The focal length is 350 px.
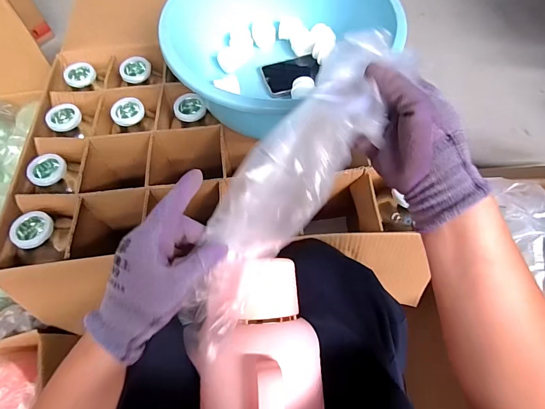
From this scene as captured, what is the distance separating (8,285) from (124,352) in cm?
42.3

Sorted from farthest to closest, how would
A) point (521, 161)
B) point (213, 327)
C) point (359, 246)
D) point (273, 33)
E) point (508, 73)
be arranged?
point (508, 73), point (521, 161), point (273, 33), point (359, 246), point (213, 327)

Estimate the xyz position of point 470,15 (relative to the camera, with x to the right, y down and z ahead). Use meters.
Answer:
(0.843, -0.805, 1.485)

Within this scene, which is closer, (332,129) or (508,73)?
(332,129)

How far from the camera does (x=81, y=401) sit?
10.92 inches

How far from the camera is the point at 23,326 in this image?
0.561 metres

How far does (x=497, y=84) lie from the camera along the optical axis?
1287mm

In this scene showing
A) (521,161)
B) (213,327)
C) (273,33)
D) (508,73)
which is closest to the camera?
(213,327)

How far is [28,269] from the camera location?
589mm

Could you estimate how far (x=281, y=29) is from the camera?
664 mm

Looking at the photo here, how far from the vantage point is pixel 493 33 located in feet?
5.022

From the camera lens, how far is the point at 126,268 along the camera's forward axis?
0.283 m

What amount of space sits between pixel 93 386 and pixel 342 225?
516mm

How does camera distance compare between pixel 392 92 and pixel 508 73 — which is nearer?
pixel 392 92

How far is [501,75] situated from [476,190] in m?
1.364

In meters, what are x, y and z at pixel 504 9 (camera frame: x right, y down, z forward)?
(1.002, -0.842, 1.510)

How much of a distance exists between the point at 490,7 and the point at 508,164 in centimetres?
86.3

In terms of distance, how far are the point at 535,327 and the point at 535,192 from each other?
1.396 ft

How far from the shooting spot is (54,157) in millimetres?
567

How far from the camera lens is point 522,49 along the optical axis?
1506mm

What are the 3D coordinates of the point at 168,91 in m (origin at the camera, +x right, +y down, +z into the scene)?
(-0.193, -0.209, 0.646)

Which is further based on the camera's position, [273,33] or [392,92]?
[273,33]

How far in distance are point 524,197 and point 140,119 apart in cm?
68.4
